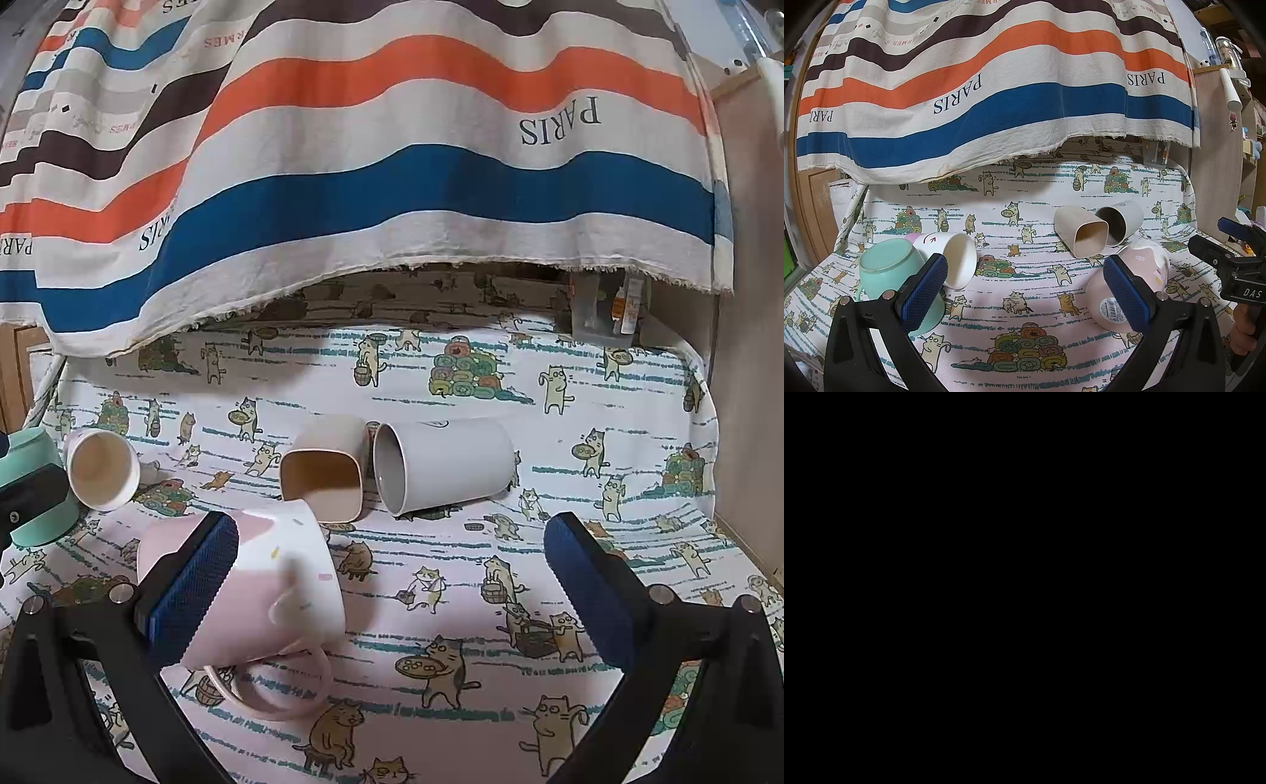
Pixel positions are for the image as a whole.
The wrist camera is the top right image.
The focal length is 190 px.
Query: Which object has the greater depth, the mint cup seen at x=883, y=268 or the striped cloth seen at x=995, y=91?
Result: the striped cloth
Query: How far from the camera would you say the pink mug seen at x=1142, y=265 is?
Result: approximately 15.0 cm
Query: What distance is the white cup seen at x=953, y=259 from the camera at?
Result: approximately 26.7 cm
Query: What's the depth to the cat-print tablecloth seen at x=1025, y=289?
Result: approximately 23.8 cm
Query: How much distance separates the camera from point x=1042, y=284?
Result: approximately 24.8 cm
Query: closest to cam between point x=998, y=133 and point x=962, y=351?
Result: point x=962, y=351
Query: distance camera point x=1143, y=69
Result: approximately 32.4 cm
